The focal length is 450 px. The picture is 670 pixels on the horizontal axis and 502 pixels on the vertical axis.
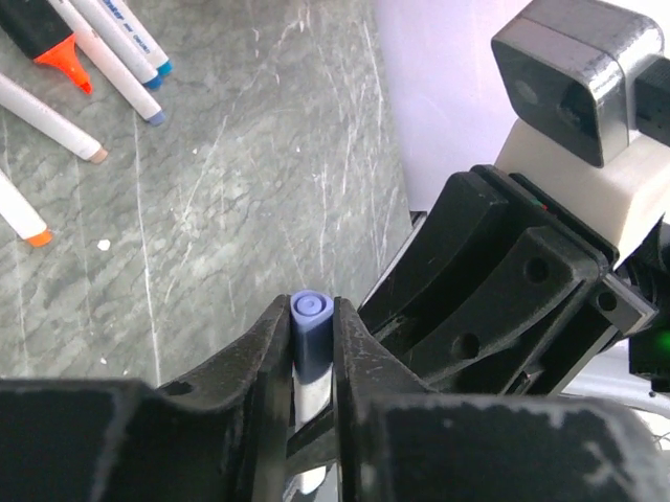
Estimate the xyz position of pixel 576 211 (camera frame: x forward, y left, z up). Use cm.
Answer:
(15.0, -8.0, 1.3)

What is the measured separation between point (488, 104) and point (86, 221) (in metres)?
0.558

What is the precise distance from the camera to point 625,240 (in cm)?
14.0

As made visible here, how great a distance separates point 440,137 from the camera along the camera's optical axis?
69.2 cm

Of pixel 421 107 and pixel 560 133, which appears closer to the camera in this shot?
pixel 560 133

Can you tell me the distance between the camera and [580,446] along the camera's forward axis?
32mm

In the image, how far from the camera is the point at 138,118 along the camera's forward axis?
0.283 meters

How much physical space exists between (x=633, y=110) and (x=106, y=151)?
0.259 metres

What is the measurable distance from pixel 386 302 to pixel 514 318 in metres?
0.047

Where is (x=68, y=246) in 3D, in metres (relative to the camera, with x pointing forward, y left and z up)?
(0.245, 0.146, 0.003)

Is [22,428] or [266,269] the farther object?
[266,269]

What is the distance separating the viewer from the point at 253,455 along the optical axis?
2.72 inches

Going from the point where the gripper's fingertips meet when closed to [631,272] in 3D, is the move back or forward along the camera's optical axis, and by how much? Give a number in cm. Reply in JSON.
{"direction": "forward", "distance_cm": 3.4}

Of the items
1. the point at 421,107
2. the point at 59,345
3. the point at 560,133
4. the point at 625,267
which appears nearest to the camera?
the point at 560,133

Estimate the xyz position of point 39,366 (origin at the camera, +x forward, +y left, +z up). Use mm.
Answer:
(232, 154, -60)

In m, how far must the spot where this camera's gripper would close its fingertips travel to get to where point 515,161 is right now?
0.092

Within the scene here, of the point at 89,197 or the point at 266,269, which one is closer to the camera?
the point at 89,197

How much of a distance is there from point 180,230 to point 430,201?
51.9cm

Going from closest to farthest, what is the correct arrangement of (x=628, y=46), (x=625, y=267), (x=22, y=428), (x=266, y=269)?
(x=22, y=428), (x=628, y=46), (x=625, y=267), (x=266, y=269)

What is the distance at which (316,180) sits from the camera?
47.0 cm

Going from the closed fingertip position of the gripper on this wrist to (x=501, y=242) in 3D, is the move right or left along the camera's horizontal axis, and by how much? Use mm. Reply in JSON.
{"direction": "right", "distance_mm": 65}

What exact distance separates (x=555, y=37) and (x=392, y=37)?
57.6 centimetres

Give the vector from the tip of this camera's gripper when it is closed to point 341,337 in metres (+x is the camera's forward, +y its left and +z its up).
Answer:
(-0.044, -0.008, -0.002)

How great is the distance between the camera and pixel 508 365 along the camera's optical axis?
0.502 ft

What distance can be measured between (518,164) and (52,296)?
0.775 feet

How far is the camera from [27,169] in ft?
0.745

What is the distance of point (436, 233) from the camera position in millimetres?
164
